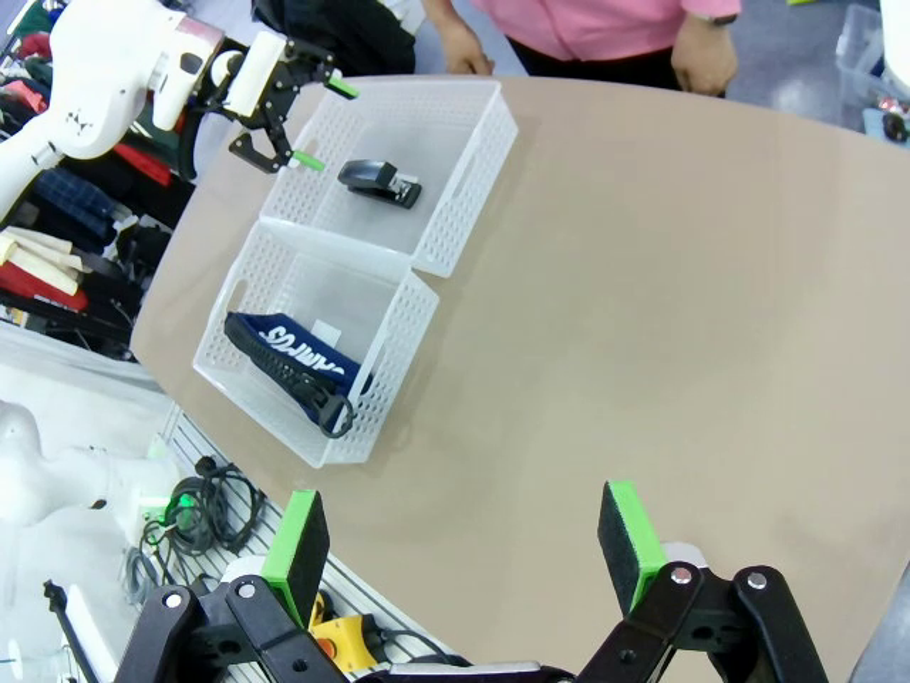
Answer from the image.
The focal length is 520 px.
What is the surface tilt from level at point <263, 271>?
84 deg
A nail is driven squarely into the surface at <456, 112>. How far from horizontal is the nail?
8 deg
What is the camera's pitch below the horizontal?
56 deg
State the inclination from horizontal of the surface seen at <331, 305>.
1 deg
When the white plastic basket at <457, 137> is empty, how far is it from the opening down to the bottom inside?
0.073 meters
